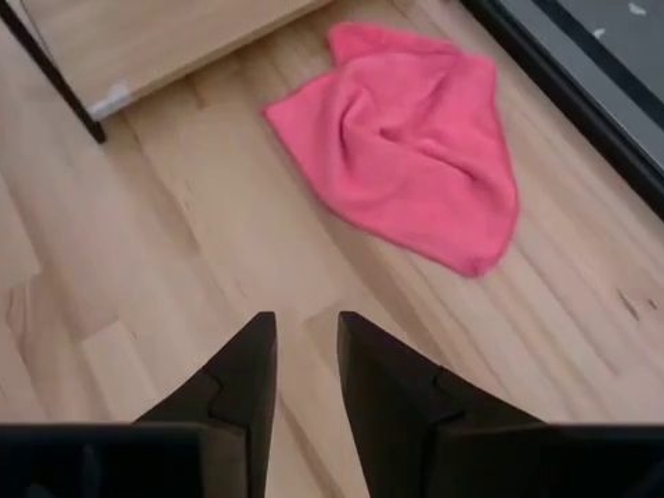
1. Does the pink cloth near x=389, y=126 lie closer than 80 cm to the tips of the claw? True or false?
true
